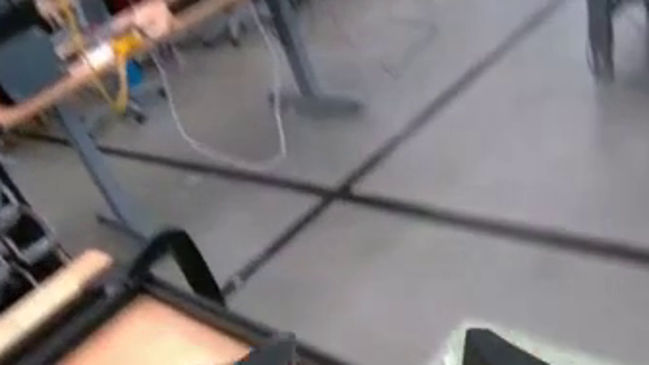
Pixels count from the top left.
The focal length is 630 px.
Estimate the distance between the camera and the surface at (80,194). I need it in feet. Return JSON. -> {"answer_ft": 11}
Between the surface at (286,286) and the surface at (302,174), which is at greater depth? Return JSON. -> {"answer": "surface at (302,174)"}
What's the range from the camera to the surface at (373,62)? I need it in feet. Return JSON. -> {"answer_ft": 12}
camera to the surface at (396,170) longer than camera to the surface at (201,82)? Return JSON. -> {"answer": false}
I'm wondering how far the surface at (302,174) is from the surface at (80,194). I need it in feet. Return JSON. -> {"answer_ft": 4}
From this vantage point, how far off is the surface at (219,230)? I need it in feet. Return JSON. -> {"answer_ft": 8}
